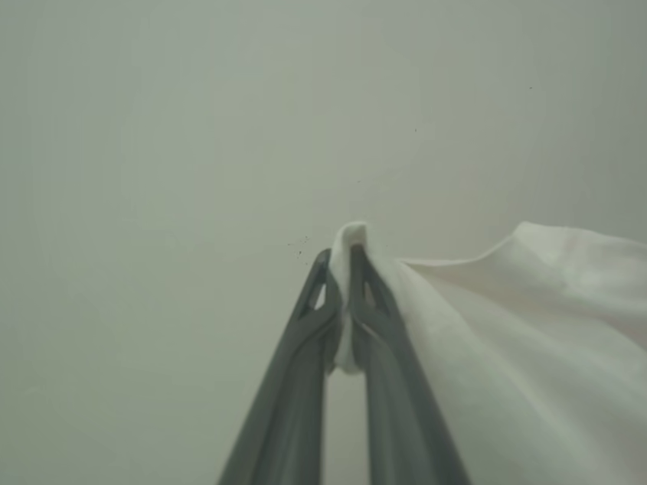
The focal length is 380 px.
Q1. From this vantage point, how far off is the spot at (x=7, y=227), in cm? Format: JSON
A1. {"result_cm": 40.8}

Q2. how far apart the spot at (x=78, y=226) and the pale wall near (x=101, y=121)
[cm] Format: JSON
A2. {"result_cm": 11.4}

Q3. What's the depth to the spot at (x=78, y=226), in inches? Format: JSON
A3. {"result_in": 16.2}

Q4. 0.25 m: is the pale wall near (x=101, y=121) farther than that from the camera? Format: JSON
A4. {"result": true}

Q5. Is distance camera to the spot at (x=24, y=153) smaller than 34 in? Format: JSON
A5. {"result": true}

